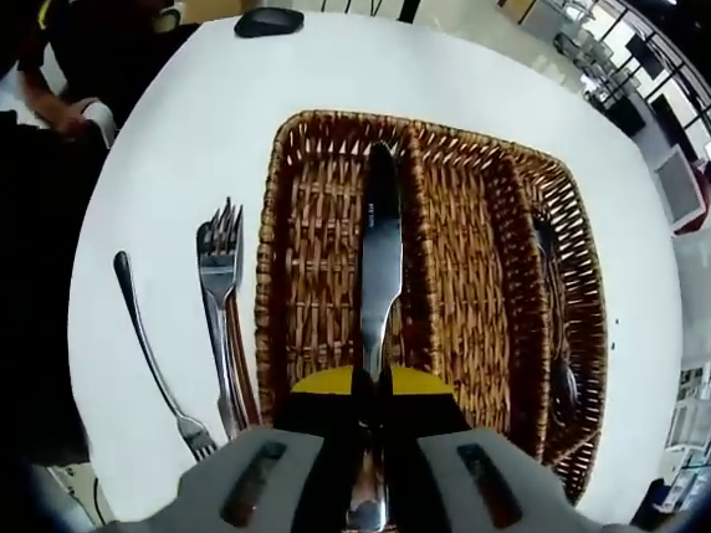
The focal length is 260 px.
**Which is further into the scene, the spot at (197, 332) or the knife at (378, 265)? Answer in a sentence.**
Of the spot at (197, 332) and the knife at (378, 265), the one with the larger depth is the spot at (197, 332).

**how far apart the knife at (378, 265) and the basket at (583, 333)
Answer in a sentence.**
The knife at (378, 265) and the basket at (583, 333) are 20.5 cm apart.

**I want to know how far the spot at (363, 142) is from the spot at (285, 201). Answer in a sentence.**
Measured in 3D, the distance from the spot at (363, 142) to the spot at (285, 201) is 7.1 cm.

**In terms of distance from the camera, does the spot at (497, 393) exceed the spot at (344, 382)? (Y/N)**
Y

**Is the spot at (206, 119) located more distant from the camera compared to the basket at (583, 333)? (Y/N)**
Y

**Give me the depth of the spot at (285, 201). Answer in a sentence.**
The distance from the camera to the spot at (285, 201) is 15.9 cm.

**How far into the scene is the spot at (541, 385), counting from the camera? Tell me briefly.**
The spot at (541, 385) is at a depth of 13.2 cm.

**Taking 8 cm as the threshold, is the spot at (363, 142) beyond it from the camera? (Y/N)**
Y

